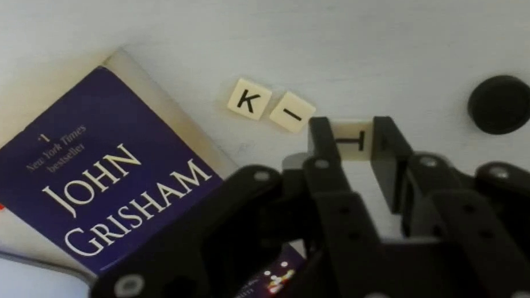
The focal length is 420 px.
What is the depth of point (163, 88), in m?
0.22
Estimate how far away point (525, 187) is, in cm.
11.3
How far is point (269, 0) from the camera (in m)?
0.20
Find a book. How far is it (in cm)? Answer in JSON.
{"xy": [112, 163], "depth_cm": 20.3}
